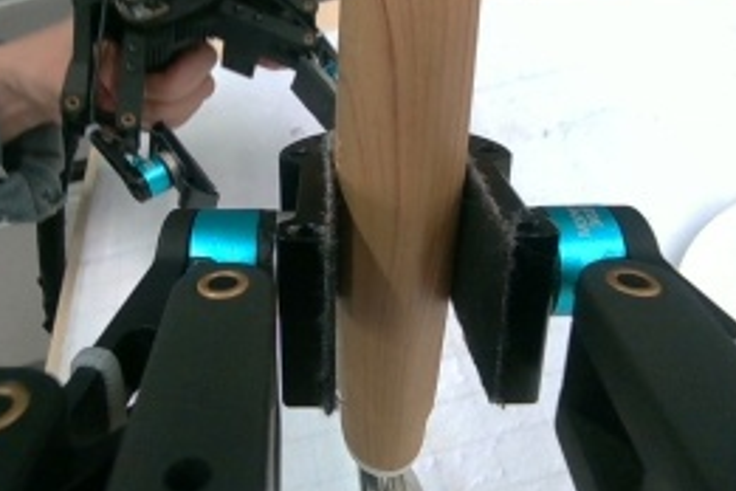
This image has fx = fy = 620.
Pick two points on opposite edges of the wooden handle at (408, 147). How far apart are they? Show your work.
True size: about 1.8 cm
Endpoints: (337, 143), (464, 151)
Size in the image = sqrt((464 - 337)^2 + (151 - 143)^2) = 127 px
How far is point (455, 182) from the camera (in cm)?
9.2
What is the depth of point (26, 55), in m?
0.359
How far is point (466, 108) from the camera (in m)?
0.088
